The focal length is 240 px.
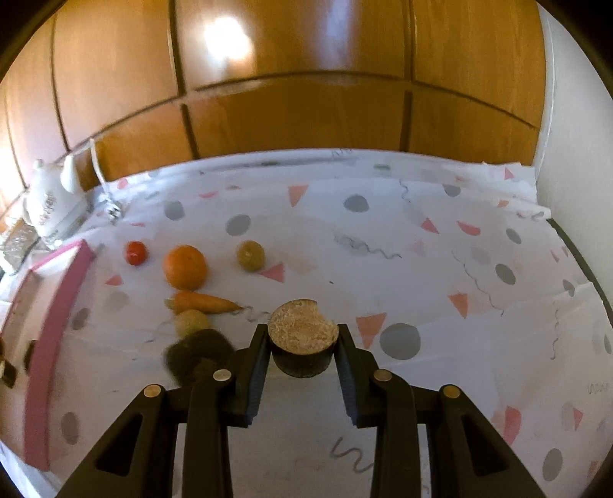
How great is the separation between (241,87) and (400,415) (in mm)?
431

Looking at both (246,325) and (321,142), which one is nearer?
(246,325)

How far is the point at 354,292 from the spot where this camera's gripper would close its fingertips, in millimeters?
73

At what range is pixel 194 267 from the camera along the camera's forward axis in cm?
18.4

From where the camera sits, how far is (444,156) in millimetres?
354

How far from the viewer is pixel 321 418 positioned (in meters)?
0.12

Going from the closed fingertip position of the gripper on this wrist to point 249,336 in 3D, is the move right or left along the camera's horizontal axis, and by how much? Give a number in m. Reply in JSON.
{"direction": "left", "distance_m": 0.038}

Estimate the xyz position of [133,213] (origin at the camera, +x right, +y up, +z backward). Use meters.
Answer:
(-0.273, 0.088, -0.308)

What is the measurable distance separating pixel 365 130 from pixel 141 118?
1.378ft

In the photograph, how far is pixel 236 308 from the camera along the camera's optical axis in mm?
180

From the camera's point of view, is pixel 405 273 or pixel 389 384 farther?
pixel 405 273

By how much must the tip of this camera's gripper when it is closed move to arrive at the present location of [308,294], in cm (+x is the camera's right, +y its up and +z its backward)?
(0.5, 1.5, -5.8)

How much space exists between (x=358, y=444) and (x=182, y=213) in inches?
11.80

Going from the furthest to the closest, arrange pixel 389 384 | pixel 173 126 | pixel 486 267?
pixel 173 126, pixel 486 267, pixel 389 384

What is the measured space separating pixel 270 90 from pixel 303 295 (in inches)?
13.02

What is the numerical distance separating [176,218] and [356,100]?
32.9cm

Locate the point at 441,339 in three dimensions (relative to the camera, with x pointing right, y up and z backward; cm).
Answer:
(10.4, -5.4, -14.7)

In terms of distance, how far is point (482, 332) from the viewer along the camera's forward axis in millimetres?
144

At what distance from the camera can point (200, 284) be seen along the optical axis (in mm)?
192

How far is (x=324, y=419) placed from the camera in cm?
11.8

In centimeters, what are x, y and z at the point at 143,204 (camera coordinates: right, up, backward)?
(-26.6, 10.6, -32.4)

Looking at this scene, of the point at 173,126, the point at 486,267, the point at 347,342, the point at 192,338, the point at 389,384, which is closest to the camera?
the point at 389,384

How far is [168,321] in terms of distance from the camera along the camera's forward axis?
0.557ft

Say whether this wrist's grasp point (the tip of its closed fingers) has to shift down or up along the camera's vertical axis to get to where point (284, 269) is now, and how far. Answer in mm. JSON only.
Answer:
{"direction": "up", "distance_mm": 35}

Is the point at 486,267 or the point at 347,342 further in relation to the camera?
the point at 486,267

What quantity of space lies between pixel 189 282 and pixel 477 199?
359 mm

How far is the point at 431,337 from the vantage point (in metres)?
0.15
